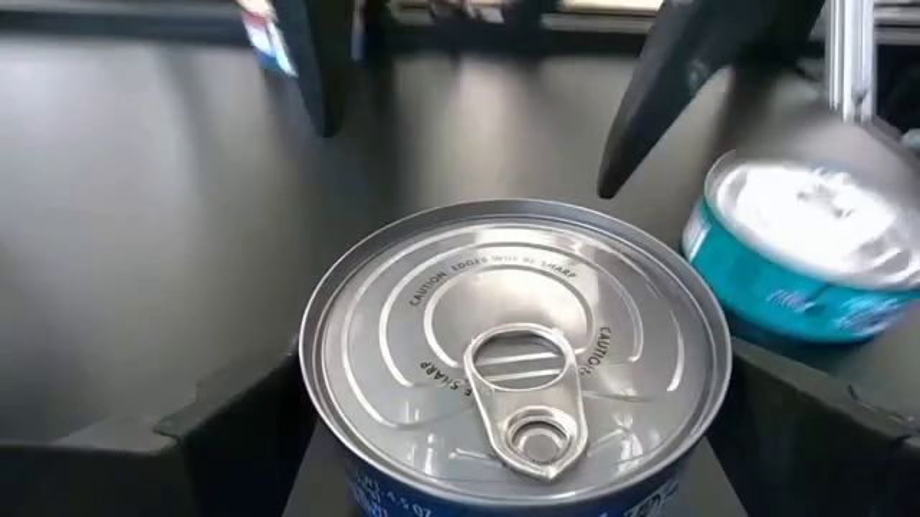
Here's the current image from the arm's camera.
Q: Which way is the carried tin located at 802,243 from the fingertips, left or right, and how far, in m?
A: 0.104 m to the right
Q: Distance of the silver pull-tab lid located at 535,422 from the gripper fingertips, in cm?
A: 3.5 cm
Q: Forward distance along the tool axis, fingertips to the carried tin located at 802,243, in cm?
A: 5.2 cm
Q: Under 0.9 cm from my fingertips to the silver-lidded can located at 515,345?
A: nope
